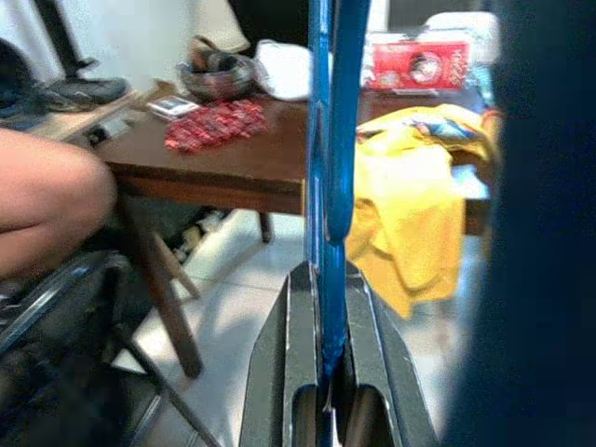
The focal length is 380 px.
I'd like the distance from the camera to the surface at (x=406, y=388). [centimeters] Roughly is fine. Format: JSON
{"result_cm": 7}
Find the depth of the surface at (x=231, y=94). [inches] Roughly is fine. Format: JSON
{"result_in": 31}
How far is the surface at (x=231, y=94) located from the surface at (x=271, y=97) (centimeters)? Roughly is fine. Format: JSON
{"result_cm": 9}
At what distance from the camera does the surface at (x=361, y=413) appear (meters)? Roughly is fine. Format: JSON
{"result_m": 0.07}
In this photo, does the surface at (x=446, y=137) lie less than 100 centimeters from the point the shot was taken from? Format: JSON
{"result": true}
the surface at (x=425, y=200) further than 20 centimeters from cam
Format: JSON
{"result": true}
